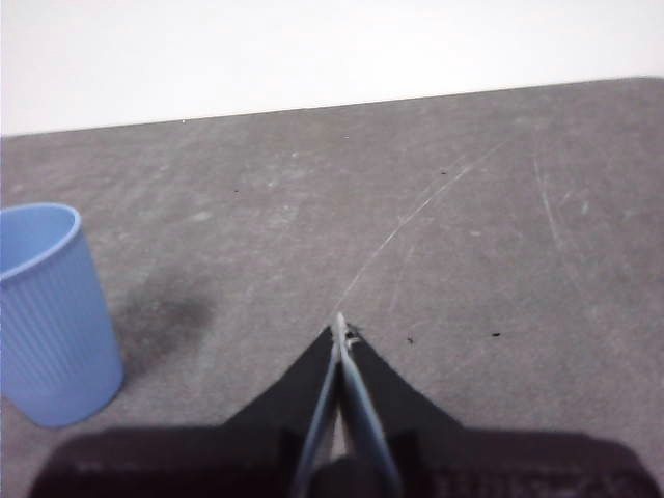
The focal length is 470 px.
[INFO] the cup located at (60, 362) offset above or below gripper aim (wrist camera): Down 7 cm
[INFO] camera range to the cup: 25 cm
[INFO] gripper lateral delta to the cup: Left 15 cm
